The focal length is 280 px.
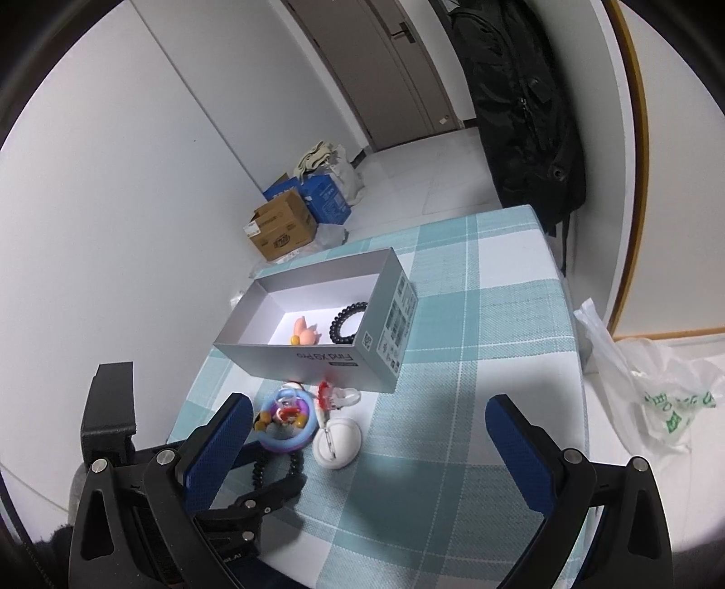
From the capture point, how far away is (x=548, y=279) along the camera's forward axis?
7.87 inches

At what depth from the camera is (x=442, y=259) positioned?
28.2cm

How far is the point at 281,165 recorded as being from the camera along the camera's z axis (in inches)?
56.74

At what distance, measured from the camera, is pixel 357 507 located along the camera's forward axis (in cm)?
15.3

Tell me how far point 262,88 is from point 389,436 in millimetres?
1968

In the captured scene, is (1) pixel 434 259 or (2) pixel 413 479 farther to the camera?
(1) pixel 434 259

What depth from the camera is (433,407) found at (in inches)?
7.13

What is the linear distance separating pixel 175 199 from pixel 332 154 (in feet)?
2.93

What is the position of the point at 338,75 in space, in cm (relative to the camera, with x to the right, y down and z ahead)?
(-27.7, -207.6, 176.0)

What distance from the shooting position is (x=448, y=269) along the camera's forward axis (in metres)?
0.27

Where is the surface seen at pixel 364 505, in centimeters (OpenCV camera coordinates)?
(-0.4, 12.5, 15.2)

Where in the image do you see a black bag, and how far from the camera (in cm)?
(521,104), 26.2 cm

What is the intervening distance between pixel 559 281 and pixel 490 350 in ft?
0.29

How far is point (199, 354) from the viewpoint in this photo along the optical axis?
99.7cm

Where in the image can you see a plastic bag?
(657, 394)

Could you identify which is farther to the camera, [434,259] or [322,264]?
[434,259]

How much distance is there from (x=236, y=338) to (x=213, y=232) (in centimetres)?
103.3

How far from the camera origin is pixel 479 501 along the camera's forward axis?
12.5 cm

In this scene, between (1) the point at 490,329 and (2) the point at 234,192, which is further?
(2) the point at 234,192

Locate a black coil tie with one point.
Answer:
[345, 316]
